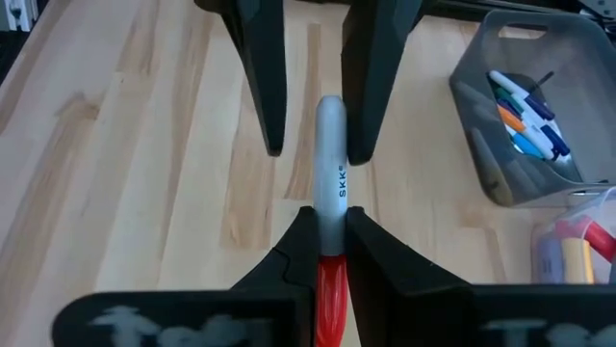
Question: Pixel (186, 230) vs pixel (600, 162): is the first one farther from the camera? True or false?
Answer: False.

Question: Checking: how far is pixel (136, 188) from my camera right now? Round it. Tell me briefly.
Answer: It's 28 centimeters away.

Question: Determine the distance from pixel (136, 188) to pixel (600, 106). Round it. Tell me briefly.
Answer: My estimate is 49 centimeters.

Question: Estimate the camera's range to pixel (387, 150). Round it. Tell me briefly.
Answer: The depth is 33 centimeters.

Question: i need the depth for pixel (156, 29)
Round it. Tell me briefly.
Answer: I'd say 36 centimeters.

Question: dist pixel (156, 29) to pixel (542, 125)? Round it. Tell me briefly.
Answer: That's roughly 45 centimeters.

